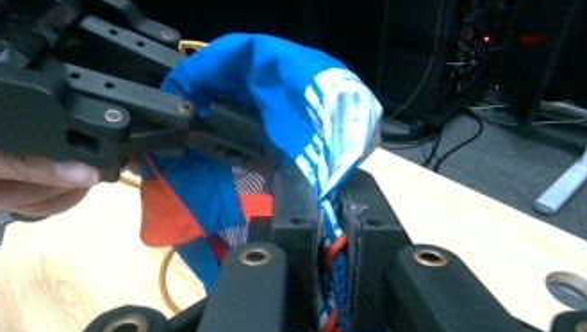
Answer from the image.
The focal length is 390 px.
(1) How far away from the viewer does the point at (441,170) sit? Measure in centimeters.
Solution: 160.5 cm
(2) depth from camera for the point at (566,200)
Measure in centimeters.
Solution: 140.9 cm
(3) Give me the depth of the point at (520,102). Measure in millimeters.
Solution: 1673 mm
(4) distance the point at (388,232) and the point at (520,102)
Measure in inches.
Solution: 73.7 in
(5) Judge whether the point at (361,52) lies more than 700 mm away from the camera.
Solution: yes
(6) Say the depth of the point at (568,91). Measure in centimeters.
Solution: 175.4 cm
